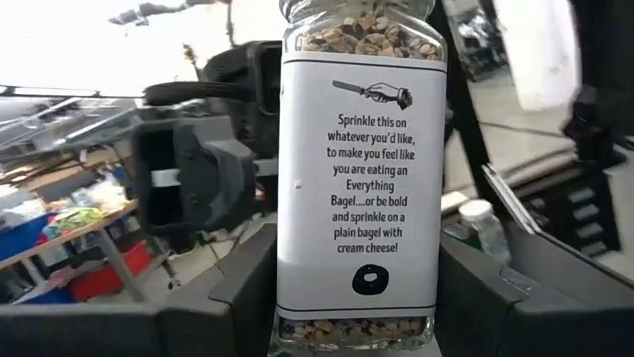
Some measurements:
(1) How far from the spot at pixel column 138, row 245 is the white label at pixel column 359, row 188? No need to be exact. Answer in a sentence.
Solution: The estimated distance from the spot at pixel column 138, row 245 to the white label at pixel column 359, row 188 is 345 cm.
(2) Which one is less deep in the scene, the white label at pixel column 359, row 188 or the spot at pixel column 605, row 243? Answer in a sentence.
Solution: Of the white label at pixel column 359, row 188 and the spot at pixel column 605, row 243, the lower depth value goes to the white label at pixel column 359, row 188.
(3) Would you say the spot at pixel column 247, row 255 or the spot at pixel column 120, row 227 is farther from the camera? Answer in a sentence.
Solution: In terms of distance to the camera, between the spot at pixel column 247, row 255 and the spot at pixel column 120, row 227 the larger belongs to the spot at pixel column 120, row 227.
